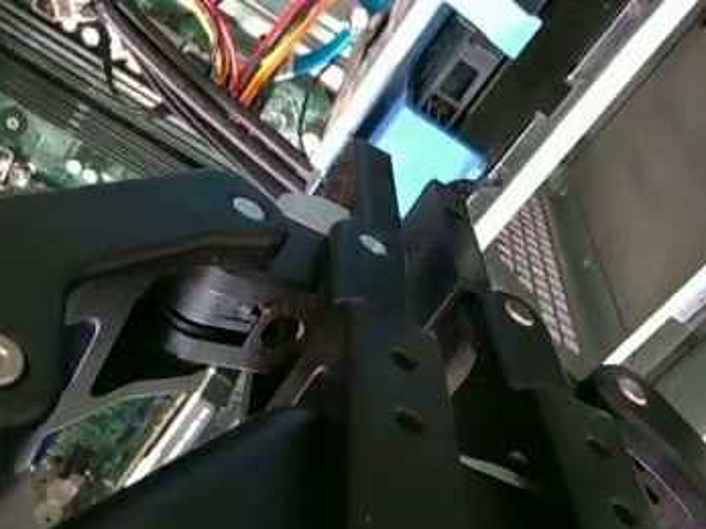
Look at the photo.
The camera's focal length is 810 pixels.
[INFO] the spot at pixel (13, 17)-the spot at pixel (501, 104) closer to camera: the spot at pixel (501, 104)
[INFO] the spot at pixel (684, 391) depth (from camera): 18 cm
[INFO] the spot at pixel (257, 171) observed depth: 26 cm
